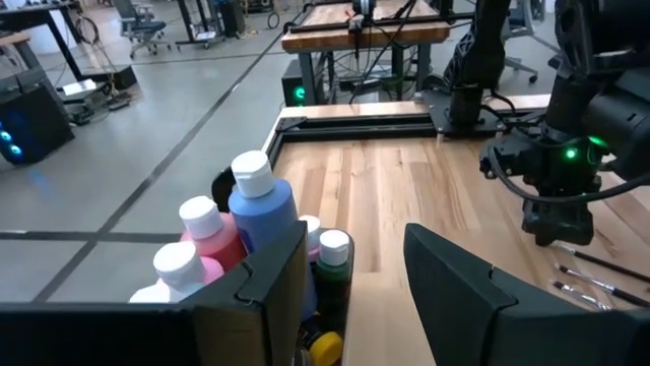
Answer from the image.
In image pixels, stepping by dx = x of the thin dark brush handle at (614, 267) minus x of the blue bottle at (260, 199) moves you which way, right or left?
right
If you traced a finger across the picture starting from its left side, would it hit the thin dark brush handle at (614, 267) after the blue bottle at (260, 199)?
yes
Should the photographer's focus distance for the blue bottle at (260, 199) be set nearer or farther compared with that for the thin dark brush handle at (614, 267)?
nearer
